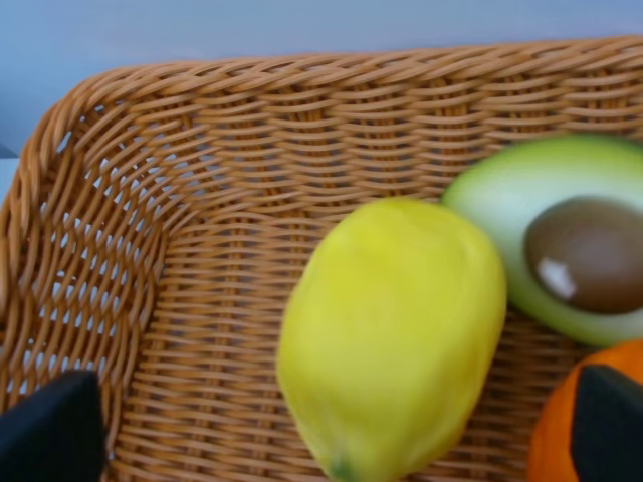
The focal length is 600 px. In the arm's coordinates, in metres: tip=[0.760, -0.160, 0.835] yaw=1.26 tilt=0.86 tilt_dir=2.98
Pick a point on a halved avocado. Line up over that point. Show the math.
Halved avocado: pixel (563, 241)
Where the gripper would land: (361, 427)
Gap right in the picture ~ 0.057 m
Gap up in the picture ~ 0.050 m
Picture right, in the arm's axes = (cos(yaw), sin(yaw)) = (cos(1.26), sin(1.26)) = (0.306, 0.952)
Picture up, in the arm's axes = (-sin(yaw), cos(yaw)) = (-0.952, 0.306)
Move = gap right * picture right + gap up * picture up = 0.057 * (0.306, 0.952) + 0.050 * (-0.952, 0.306) = (-0.030, 0.070) m
New position = tip + move = (0.760, -0.160) + (-0.030, 0.070) = (0.730, -0.090) m
Length of the move = sqrt((-0.030)**2 + 0.070**2) = 0.076 m
Lined up before the move (within 0.02 m)? 0.076 >= 0.02, so no
